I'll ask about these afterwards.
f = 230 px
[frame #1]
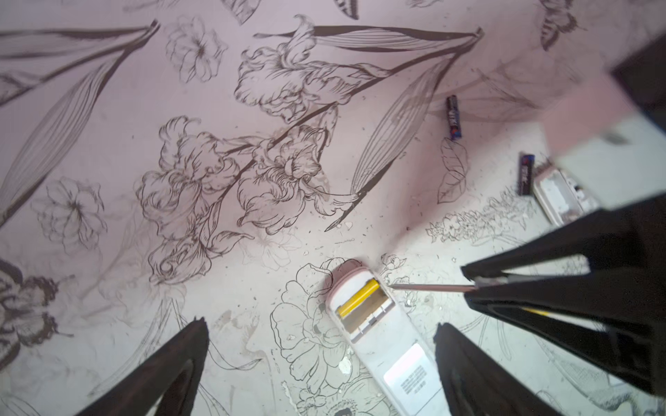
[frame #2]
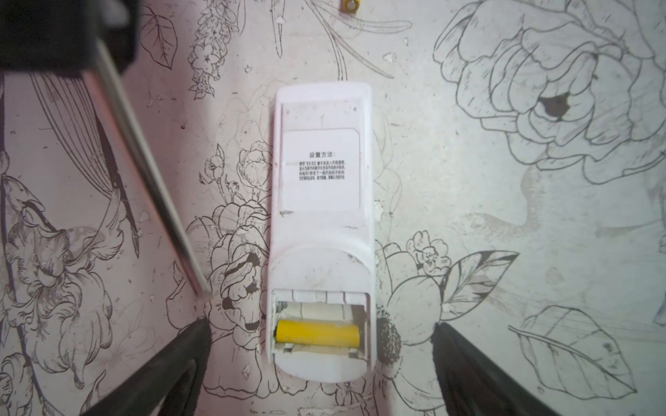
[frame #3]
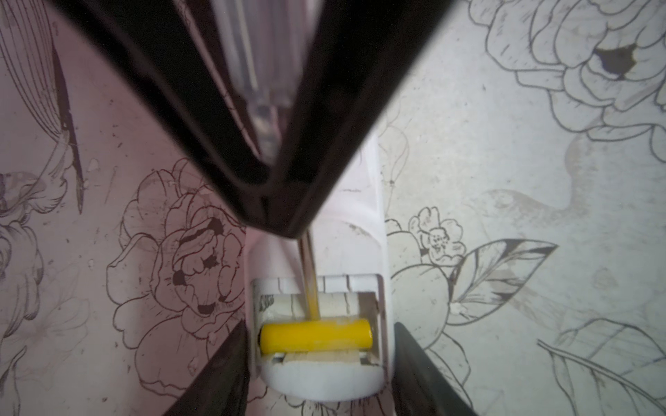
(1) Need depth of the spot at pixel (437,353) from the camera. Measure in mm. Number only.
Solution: 95
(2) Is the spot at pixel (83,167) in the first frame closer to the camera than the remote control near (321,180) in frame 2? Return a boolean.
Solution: False
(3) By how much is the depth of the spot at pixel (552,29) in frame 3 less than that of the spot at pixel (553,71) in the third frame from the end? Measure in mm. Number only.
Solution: 163
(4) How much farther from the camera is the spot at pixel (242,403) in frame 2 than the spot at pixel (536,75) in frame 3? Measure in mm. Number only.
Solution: 30
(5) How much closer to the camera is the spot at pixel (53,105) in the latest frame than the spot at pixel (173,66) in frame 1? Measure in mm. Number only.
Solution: 92
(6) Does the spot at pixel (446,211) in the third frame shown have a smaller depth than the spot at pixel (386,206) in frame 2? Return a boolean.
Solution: True
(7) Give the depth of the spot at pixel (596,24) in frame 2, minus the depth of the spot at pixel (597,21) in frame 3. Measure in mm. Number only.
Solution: 29
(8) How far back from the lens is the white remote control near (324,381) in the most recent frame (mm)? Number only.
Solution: 85
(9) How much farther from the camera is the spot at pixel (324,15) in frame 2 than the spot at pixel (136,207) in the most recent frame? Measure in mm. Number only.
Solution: 32
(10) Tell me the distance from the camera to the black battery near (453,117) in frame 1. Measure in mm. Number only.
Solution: 240
